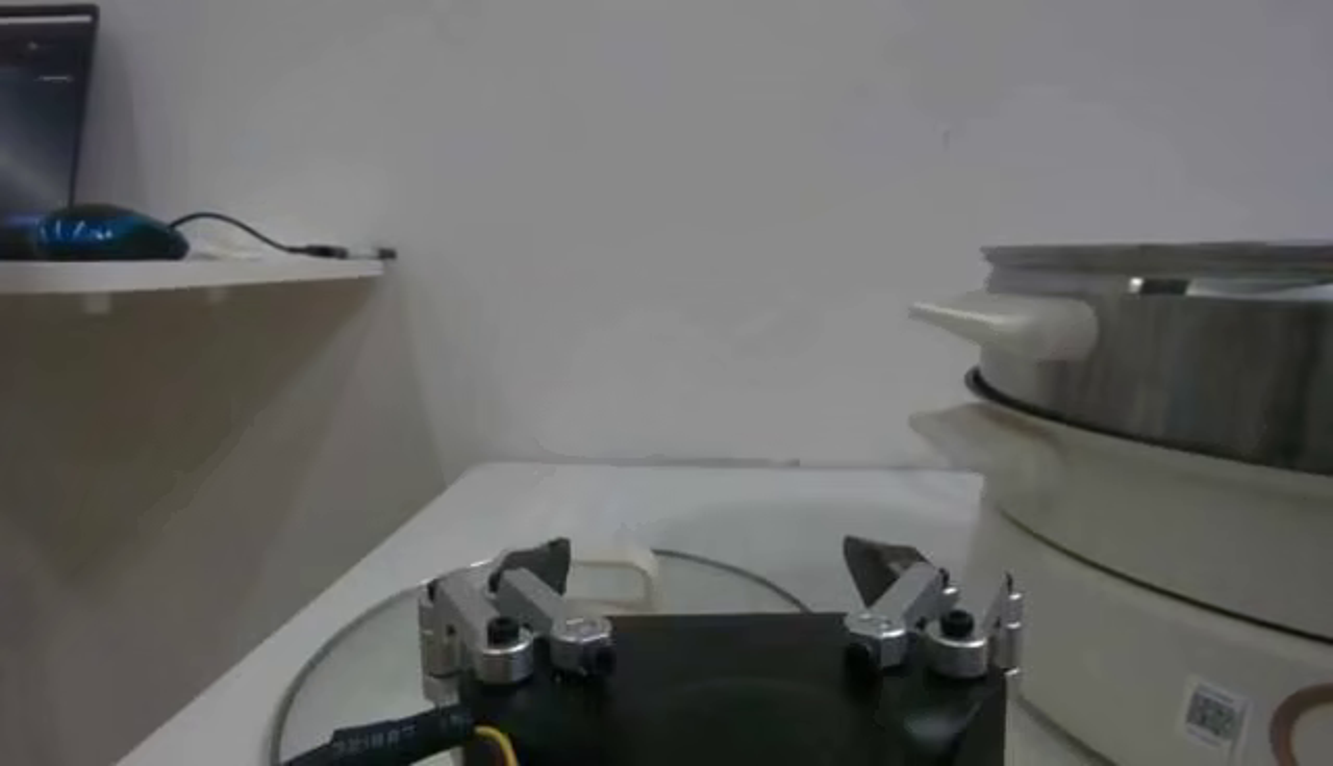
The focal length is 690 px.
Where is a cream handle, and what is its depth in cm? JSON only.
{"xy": [1038, 327], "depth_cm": 26.5}
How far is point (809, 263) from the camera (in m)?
0.662
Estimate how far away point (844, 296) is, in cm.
66.6
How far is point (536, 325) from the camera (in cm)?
69.5
